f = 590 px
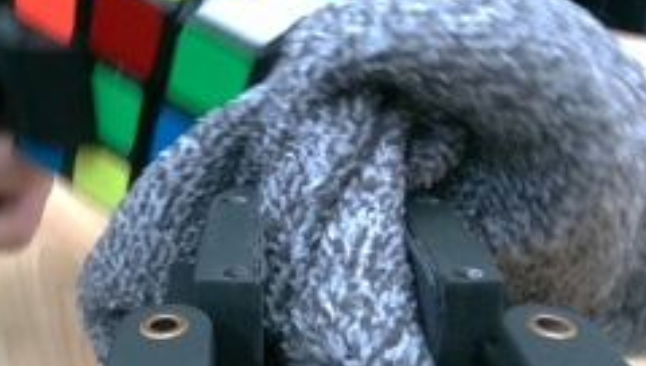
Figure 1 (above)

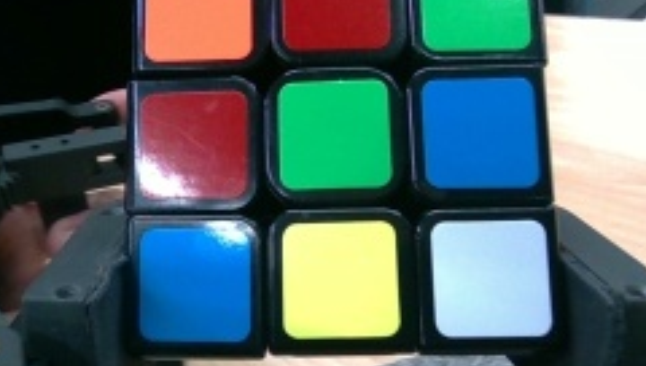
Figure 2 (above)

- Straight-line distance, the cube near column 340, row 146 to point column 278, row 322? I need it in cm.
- about 2.5 cm
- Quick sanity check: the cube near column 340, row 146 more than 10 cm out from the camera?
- no
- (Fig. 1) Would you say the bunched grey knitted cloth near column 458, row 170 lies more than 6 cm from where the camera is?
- yes
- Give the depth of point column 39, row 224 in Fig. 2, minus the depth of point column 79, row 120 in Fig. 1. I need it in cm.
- 9.2 cm
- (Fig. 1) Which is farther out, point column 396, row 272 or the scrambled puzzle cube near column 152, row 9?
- the scrambled puzzle cube near column 152, row 9
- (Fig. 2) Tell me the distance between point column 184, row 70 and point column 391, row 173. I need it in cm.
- about 3.3 cm
